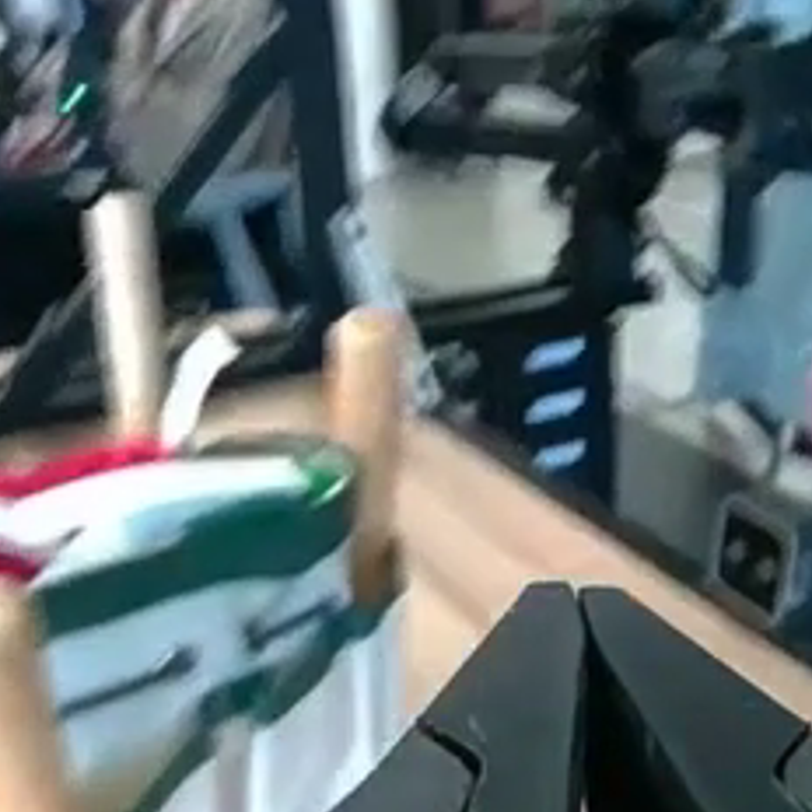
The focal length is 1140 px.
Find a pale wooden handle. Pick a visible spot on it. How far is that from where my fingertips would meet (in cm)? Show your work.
Where the fingertips would meet: pixel (575, 655), depth ≈ 11.0 cm
Pale wooden handle: pixel (365, 355), depth ≈ 32.1 cm
Forward = object depth - fingertip depth = 32.1 - 11.0 = 21.1 cm
Right of the fingertips ≈ -4.0 cm
Down from the fingertips ≈ -4.8 cm
Straight-line distance = √(forward² + right² + down²) = √(21.1² + (-4.0)² + (-4.8)²) = 22.0 cm
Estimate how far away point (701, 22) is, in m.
0.91
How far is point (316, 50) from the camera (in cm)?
73.6
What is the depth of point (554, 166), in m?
0.97
